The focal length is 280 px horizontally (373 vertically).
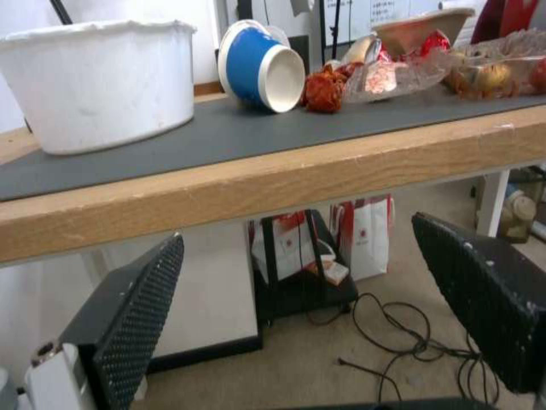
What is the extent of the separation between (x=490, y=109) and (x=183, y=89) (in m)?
0.31

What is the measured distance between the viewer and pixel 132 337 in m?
0.08

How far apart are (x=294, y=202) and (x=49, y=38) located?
0.24m

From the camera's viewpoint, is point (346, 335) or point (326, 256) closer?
point (346, 335)

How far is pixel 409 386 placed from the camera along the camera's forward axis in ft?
2.84

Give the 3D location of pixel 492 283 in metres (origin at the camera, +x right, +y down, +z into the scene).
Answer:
(0.063, 0.016, 0.078)

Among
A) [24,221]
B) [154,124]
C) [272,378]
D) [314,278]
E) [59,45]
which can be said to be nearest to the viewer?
[24,221]

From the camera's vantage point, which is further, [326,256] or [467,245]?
[326,256]

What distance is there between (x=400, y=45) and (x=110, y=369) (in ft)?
1.82

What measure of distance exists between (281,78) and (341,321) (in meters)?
0.95

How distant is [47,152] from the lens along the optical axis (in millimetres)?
315

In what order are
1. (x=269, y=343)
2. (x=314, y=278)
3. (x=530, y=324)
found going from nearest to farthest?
1. (x=530, y=324)
2. (x=269, y=343)
3. (x=314, y=278)

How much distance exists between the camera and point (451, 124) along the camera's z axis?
20.9 cm

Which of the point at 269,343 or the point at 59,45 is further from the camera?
the point at 269,343

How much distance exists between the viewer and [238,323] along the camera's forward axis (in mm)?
1020

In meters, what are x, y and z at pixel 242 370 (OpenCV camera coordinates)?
(-0.110, 0.433, 0.995)

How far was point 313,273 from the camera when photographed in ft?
4.06

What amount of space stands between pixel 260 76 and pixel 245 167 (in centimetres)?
15.1

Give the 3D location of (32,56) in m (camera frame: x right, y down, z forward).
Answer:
(-0.218, -0.105, 0.249)

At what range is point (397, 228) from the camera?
161.3cm

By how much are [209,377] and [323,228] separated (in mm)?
806

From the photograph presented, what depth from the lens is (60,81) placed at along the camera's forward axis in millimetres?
261

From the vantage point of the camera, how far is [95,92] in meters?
0.27
